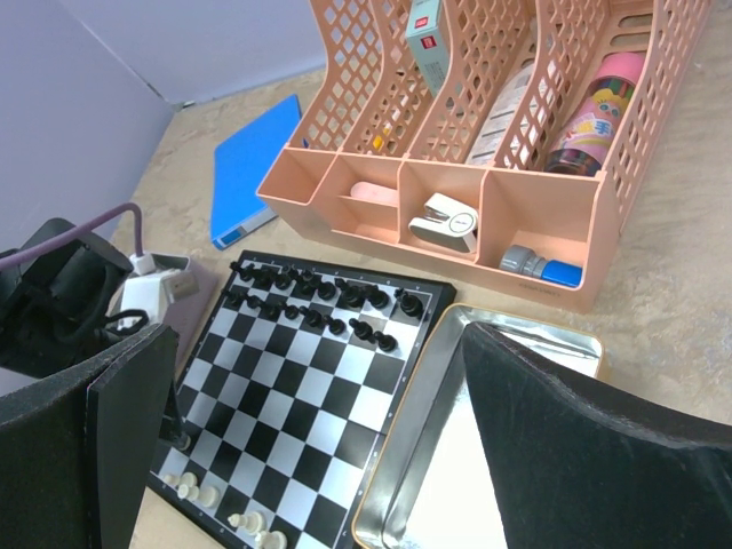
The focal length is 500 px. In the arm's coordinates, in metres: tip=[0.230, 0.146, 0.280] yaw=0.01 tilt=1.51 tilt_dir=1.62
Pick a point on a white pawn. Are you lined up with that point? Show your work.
White pawn: pixel (251, 520)
Spot straight below the gripper: (532, 492)
Gap right in the image ~ -0.230 m
Gap up in the image ~ 0.000 m
Image right, in the arm's axes = (cos(yaw), sin(yaw)) = (cos(0.01), sin(0.01)) = (1.000, 0.010)
Image up, in the arm's axes = (-sin(yaw), cos(yaw)) = (-0.010, 1.000)
Move = gap right * image right + gap up * image up = -0.230 * (1.000, 0.010) + 0.000 * (-0.010, 1.000) = (-0.230, -0.002) m
New position = tip + move = (0.230, 0.146) + (-0.230, -0.002) = (0.000, 0.144) m
Distance to move = sqrt((-0.230)**2 + (-0.002)**2) = 0.230 m
Lined up (within 0.02 m)? 0.230 >= 0.02, so no
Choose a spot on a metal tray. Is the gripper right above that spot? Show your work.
Metal tray: pixel (429, 508)
Spot straight below the gripper: (532, 492)
Gap right in the image ~ -0.075 m
Gap up in the image ~ -0.002 m
Image right, in the arm's axes = (cos(yaw), sin(yaw)) = (cos(0.01), sin(0.01)) = (1.000, 0.010)
Image up, in the arm's axes = (-sin(yaw), cos(yaw)) = (-0.010, 1.000)
Move = gap right * image right + gap up * image up = -0.075 * (1.000, 0.010) + (-0.002) * (-0.010, 1.000) = (-0.075, -0.003) m
New position = tip + move = (0.230, 0.146) + (-0.075, -0.003) = (0.155, 0.143) m
Distance to move = sqrt((-0.075)**2 + (-0.003)**2) = 0.075 m
Lined up (within 0.02 m)? 0.075 >= 0.02, so no
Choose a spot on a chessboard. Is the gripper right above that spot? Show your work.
Chessboard: pixel (294, 376)
Spot straight below the gripper: (532, 492)
Gap right in the image ~ -0.190 m
Gap up in the image ~ 0.124 m
Image right, in the arm's axes = (cos(yaw), sin(yaw)) = (cos(0.01), sin(0.01)) = (1.000, 0.010)
Image up, in the arm's axes = (-sin(yaw), cos(yaw)) = (-0.010, 1.000)
Move = gap right * image right + gap up * image up = -0.190 * (1.000, 0.010) + 0.124 * (-0.010, 1.000) = (-0.191, 0.122) m
New position = tip + move = (0.230, 0.146) + (-0.191, 0.122) = (0.039, 0.268) m
Distance to move = sqrt((-0.191)**2 + 0.122**2) = 0.227 m
Lined up (within 0.02 m)? 0.227 >= 0.02, so no
